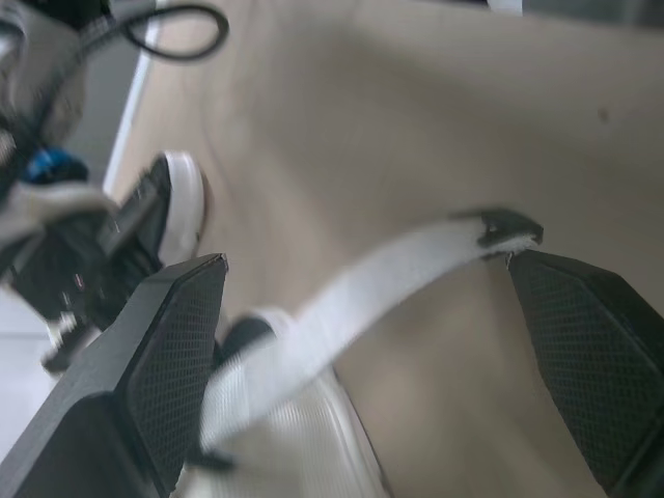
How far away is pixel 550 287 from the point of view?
83 mm

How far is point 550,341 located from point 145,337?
0.250ft

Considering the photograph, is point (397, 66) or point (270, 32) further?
point (270, 32)

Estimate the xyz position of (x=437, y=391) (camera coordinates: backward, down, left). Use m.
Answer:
(-0.119, 0.042, -0.030)

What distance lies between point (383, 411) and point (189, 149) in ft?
0.937

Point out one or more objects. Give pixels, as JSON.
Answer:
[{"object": "strap", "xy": [362, 301]}]

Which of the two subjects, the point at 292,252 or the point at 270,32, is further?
the point at 270,32

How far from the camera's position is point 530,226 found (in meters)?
0.099

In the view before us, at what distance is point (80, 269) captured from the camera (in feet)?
0.616

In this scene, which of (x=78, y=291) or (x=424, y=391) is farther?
(x=78, y=291)

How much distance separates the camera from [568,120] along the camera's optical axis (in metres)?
0.101

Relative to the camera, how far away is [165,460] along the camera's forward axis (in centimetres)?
6.5

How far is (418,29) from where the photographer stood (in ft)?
0.497

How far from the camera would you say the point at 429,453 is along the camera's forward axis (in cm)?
11.8

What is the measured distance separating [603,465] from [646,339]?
0.078 ft

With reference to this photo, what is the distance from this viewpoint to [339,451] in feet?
0.433

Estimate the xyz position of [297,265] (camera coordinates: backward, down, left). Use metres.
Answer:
(-0.189, 0.008, 0.017)

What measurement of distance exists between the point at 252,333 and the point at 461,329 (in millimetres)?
94
